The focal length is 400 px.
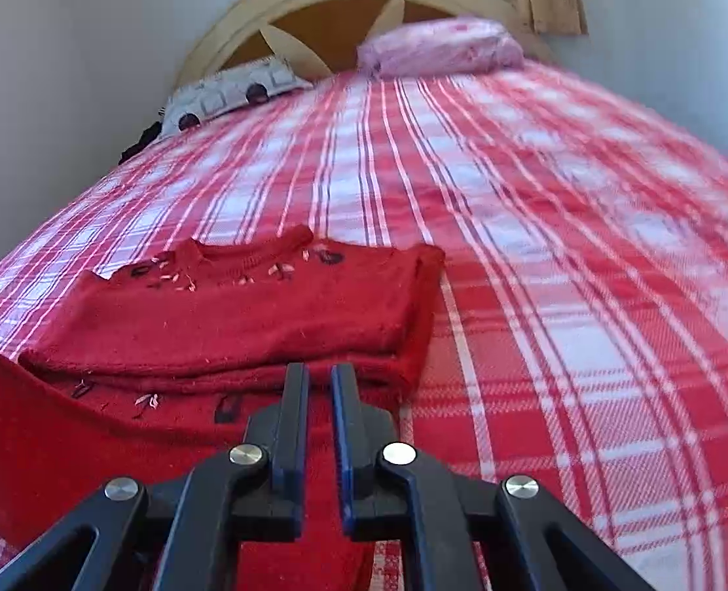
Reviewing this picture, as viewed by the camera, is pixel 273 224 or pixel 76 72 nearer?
pixel 273 224

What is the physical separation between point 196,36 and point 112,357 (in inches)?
74.45

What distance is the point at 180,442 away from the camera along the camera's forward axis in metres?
0.23

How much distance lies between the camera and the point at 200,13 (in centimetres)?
146.4

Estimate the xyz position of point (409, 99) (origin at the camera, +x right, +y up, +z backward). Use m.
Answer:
(0.127, 0.495, -0.940)

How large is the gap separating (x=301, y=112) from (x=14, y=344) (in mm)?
940

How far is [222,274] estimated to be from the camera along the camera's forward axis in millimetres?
407

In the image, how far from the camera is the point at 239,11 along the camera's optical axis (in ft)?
4.78

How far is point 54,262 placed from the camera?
54.4 cm

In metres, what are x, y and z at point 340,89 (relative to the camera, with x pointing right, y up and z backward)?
(-0.064, 0.691, -1.233)

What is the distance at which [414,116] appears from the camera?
2.609 feet

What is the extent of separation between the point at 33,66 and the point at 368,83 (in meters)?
1.66

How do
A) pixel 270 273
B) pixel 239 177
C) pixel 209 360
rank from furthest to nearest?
pixel 239 177
pixel 270 273
pixel 209 360

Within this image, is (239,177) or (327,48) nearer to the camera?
(239,177)

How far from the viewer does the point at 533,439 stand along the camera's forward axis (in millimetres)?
201

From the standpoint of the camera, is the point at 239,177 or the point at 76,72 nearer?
the point at 239,177

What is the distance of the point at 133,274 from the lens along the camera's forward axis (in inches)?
17.33

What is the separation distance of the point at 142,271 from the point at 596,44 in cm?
202.5

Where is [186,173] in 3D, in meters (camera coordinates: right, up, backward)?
(-0.380, 0.262, -0.779)

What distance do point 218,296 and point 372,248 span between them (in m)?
0.15

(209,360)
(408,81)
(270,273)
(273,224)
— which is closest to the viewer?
(209,360)

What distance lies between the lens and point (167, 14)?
1451 millimetres

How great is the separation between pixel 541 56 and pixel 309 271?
68.23 inches
